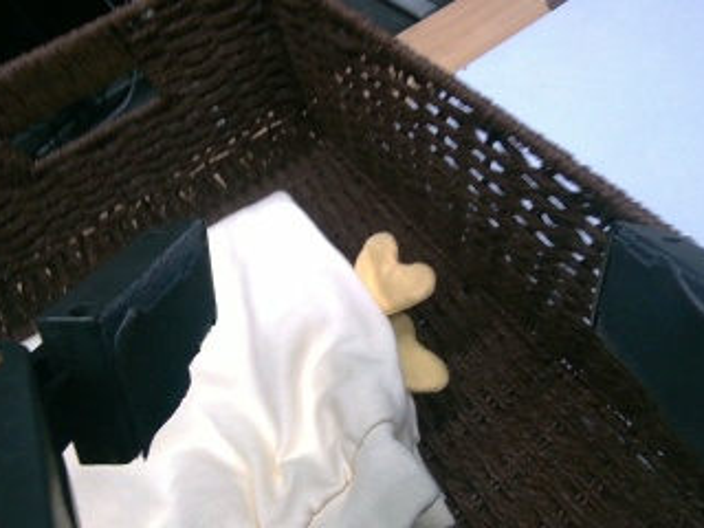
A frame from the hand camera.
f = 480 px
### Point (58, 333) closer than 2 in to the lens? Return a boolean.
False

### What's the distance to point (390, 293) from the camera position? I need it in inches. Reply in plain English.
8.4 in or so.

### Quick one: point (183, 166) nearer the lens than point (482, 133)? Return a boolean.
False

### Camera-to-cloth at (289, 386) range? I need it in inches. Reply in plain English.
I'd estimate 7.8 in.

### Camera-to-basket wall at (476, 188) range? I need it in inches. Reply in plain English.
I'd estimate 7.8 in.

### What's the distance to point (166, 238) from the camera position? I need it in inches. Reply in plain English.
Roughly 3.5 in from the viewpoint.

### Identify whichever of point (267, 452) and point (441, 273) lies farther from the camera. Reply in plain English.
Point (441, 273) is deeper.

